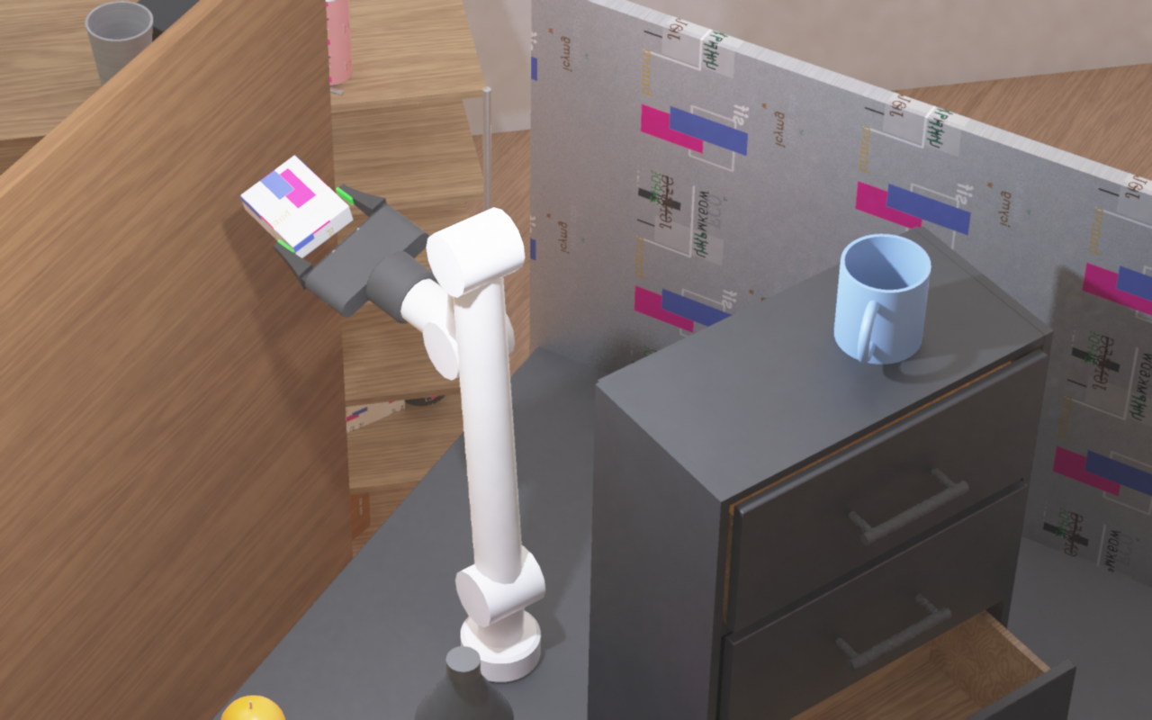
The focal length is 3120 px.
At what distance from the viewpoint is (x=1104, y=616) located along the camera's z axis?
317.8 cm

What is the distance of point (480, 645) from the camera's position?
308.9 cm

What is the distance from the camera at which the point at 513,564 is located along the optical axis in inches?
118.89

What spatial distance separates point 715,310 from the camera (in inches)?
129.64

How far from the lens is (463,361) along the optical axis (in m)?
2.872

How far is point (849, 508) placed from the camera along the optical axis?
269.7cm

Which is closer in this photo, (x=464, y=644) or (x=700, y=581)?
(x=700, y=581)

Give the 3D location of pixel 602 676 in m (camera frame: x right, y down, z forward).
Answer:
(0.025, 0.297, 2.923)

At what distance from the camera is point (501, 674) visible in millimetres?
3088

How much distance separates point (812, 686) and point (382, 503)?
1.700 m

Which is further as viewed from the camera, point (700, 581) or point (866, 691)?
point (866, 691)

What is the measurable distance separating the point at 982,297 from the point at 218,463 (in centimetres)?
105.8

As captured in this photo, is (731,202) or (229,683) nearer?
(731,202)

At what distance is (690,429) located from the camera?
104.63 inches

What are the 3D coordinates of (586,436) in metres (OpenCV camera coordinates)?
(0.011, 0.083, 3.364)

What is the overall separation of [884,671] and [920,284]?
0.543 m

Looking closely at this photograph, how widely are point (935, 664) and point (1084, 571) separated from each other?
223 millimetres
